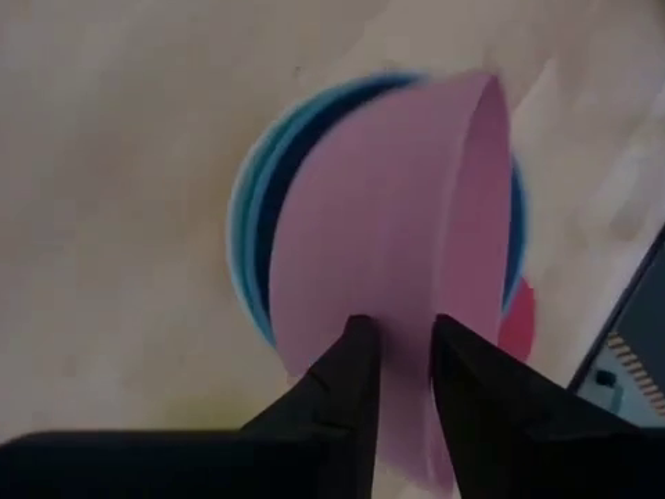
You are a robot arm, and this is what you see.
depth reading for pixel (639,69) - 413mm
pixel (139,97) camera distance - 244mm
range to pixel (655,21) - 413mm
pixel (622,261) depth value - 447mm
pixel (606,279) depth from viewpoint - 438mm
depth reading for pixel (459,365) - 79mm
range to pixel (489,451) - 67mm
